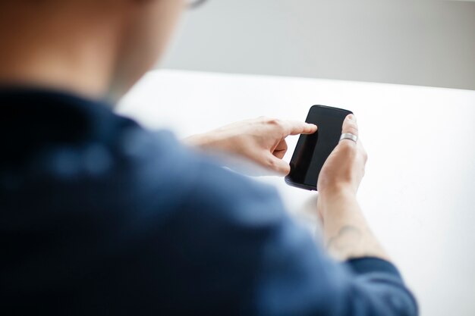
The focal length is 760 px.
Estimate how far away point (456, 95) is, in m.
1.161
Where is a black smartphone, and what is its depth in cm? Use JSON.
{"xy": [316, 146], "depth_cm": 106.7}
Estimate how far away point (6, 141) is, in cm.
60.8
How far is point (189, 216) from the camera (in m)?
0.636
